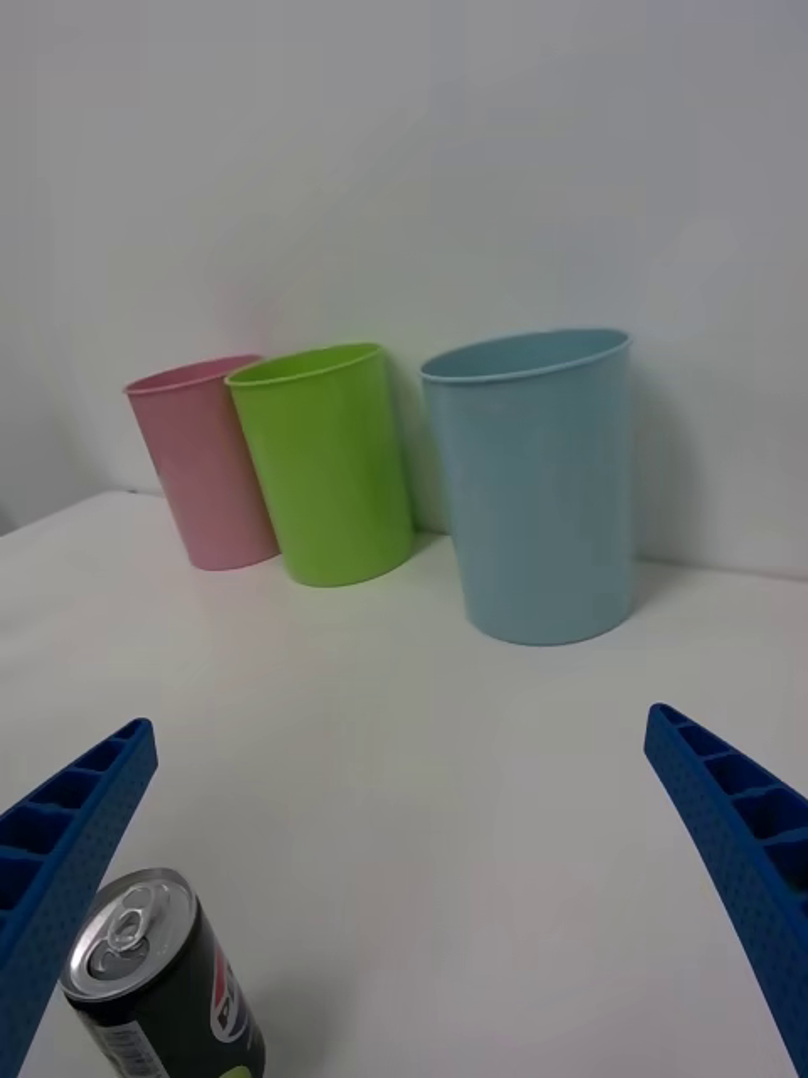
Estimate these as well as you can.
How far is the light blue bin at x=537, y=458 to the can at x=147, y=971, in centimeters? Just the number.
36.2
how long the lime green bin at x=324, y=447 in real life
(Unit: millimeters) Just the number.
265
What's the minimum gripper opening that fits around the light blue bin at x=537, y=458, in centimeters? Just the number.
13.9
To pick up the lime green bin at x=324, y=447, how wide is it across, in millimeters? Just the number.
141
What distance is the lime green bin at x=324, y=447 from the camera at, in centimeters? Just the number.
62.5
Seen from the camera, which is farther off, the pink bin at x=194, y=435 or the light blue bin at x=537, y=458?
pink bin
